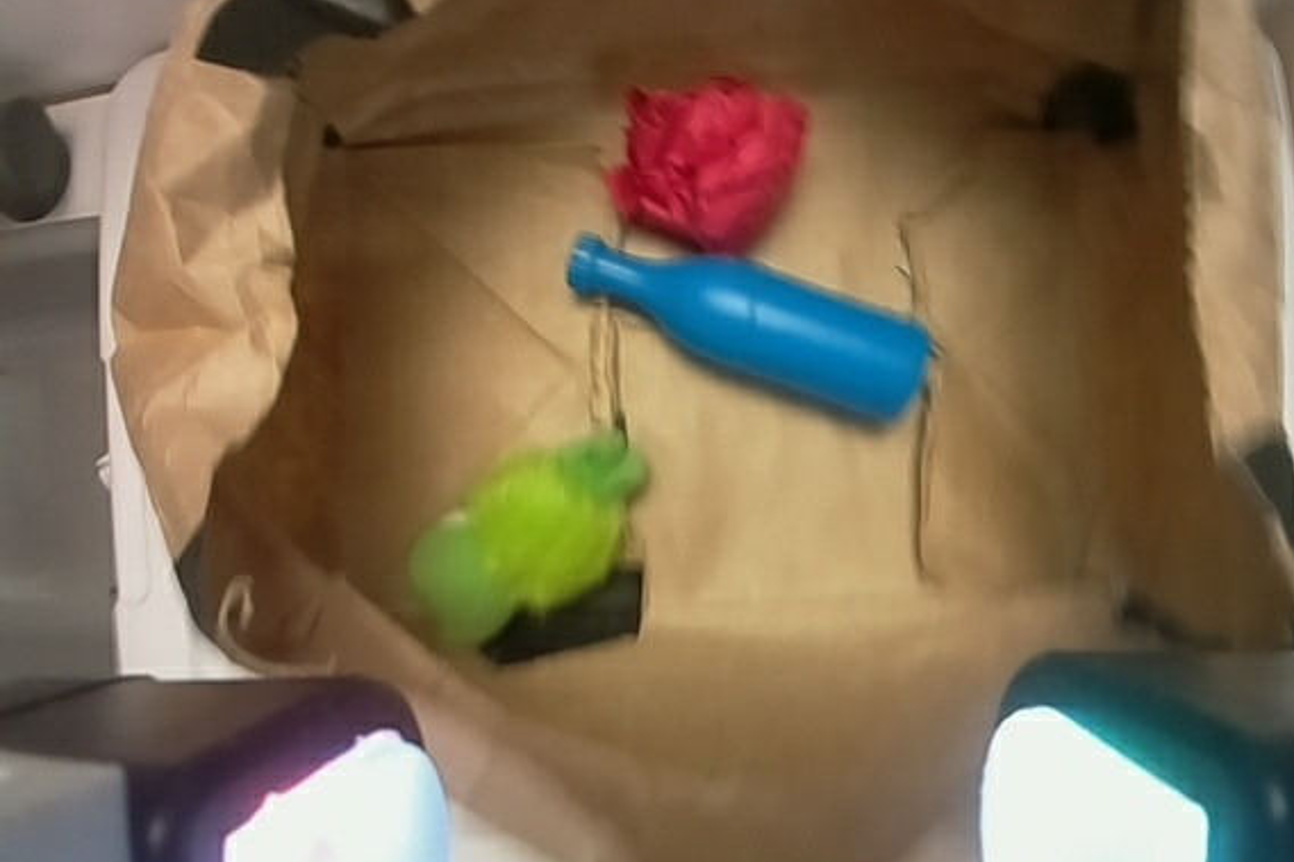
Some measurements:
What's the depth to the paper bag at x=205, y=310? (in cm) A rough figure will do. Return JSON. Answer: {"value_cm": 14}
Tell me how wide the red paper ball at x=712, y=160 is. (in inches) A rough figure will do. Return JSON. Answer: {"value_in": 2}
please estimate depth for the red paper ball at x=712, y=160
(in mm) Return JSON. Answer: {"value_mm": 209}
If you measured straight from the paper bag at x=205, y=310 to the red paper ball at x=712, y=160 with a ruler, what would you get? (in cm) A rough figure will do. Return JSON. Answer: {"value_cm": 13}
